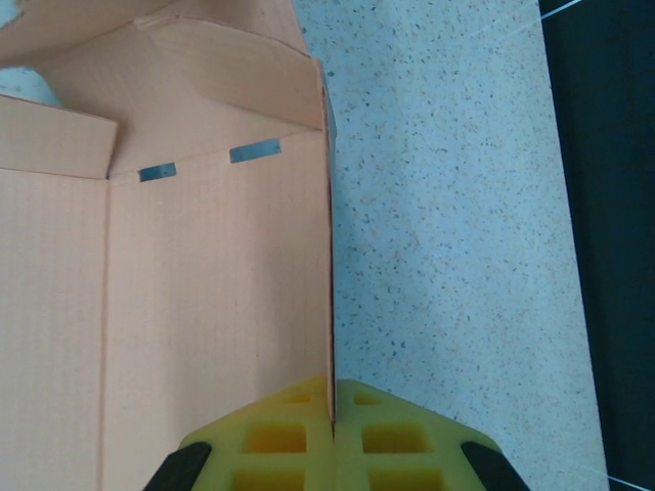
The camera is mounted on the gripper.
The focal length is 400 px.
farther from camera (the surface at (286,404) vs the surface at (56,475)):
The surface at (56,475)
the surface at (454,161) to the surface at (286,404) straight line:
256 mm
direct distance the surface at (169,389)–the surface at (493,77):
327 mm
the surface at (454,161) camera range:
293 mm
